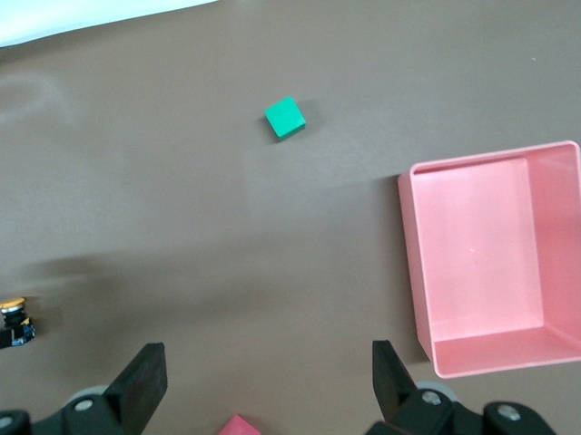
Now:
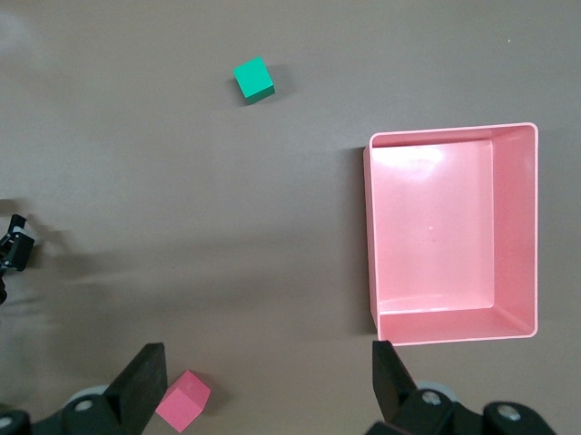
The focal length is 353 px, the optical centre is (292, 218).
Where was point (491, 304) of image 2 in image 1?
[542, 323]
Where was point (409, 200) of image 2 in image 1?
[449, 224]
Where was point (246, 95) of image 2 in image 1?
[279, 134]
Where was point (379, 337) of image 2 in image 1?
[436, 366]
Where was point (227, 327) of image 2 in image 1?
[274, 367]
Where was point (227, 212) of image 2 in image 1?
[266, 250]
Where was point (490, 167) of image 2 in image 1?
[527, 184]
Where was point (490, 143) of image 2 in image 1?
[525, 161]
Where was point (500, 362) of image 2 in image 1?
[558, 383]
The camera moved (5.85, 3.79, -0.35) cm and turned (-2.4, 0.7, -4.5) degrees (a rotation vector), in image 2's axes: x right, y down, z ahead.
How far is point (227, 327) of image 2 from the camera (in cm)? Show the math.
Same point in image 1: (274, 367)
Lens distortion: small
Without the rotation = (274, 367) rotated by (2.4, -0.7, 4.5) degrees = (259, 348)
Disparity in x = 259 − 227 = 32 px
Pixels from centre = 259 − 292 = -33 px
Depth = (focal length × move right − pixels from centre × move ahead) ÷ disparity = (353 × 5.85 − (-33) × (-0.35)) ÷ 32 = (2065.05 − 11.55) ÷ 32 = 2053.5 ÷ 32 = 64.2 cm
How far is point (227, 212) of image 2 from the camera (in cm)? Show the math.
Same point in image 1: (266, 250)
Lens distortion: small
Without the rotation = (266, 250) rotated by (2.4, -0.7, 4.5) degrees = (260, 233)
Disparity in x = 260 − 227 = 33 px
Pixels from centre = 260 − 292 = -32 px
Depth = (focal length × move right − pixels from centre × move ahead) ÷ disparity = (353 × 5.85 − (-32) × (-0.35)) ÷ 33 = (2065.05 − 11.2) ÷ 33 = 2053.85 ÷ 33 = 62.2 cm
